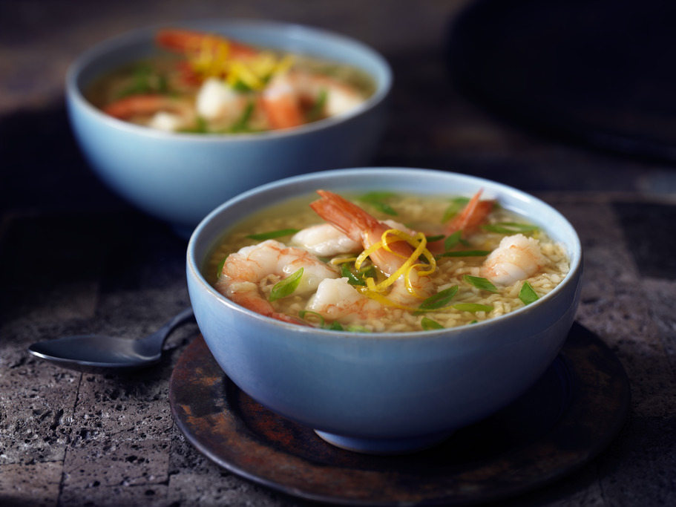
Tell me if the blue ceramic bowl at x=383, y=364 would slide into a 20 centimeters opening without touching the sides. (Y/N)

Y.

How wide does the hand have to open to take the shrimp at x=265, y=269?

3.0 centimeters.

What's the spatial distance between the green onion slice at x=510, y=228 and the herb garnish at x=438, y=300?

6.8 centimeters.

